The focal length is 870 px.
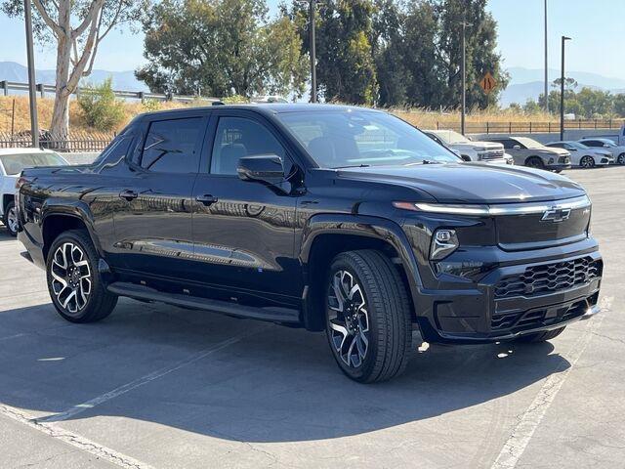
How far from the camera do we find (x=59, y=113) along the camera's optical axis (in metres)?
34.6

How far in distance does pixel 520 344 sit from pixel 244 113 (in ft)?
8.98

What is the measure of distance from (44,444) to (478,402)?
2547 mm

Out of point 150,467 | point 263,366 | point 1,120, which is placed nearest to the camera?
point 150,467

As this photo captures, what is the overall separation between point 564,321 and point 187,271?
9.50 ft

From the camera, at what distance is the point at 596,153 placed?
3834cm

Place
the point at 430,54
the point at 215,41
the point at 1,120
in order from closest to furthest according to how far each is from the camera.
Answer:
the point at 1,120, the point at 215,41, the point at 430,54

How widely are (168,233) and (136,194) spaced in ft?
1.72

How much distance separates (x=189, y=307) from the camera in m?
6.85

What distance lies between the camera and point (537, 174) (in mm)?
6070

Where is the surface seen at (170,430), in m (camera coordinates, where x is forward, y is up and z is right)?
(4.98, -1.12, -0.81)

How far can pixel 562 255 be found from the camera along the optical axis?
5.50m

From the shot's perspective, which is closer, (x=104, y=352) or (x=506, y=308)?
(x=506, y=308)

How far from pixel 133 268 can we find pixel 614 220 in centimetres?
1056

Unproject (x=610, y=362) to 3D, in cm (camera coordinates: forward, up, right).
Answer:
(607, -90, 208)

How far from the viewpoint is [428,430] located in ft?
15.9

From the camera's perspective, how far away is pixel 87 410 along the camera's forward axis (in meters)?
5.41

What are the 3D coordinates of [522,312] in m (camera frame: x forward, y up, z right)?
(5.32, -0.48, 1.29)

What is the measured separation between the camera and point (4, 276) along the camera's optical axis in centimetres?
1092

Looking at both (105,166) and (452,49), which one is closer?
(105,166)

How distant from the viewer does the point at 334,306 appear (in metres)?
5.84

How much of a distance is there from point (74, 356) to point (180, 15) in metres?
57.0
